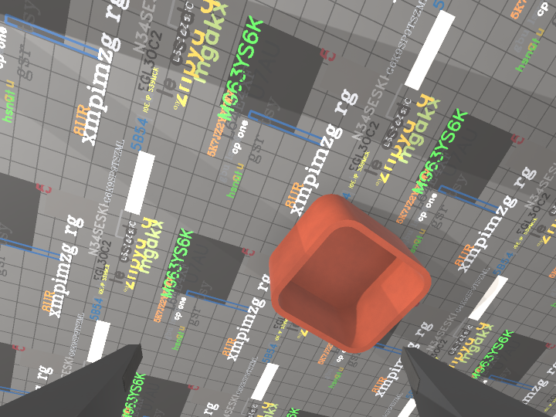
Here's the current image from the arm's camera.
[INFO] camera distance difference the spot at pixel (210, 335) vs the spot at pixel (133, 173): 0.09m
[INFO] the spot at pixel (547, 291) depth: 0.47m
[INFO] further back: the spot at pixel (78, 37) or the bin at pixel (344, 276): The bin at pixel (344, 276)
[INFO] lens-to-spot at pixel (271, 399) distance: 0.52m
[INFO] the spot at pixel (78, 37) distance from the bin at pixel (344, 276): 0.39m
[INFO] real distance the spot at pixel (28, 214) to the spot at pixel (271, 399): 0.41m
[INFO] the spot at pixel (28, 214) depth estimate: 0.39m
[INFO] range to the spot at pixel (345, 68): 0.35m
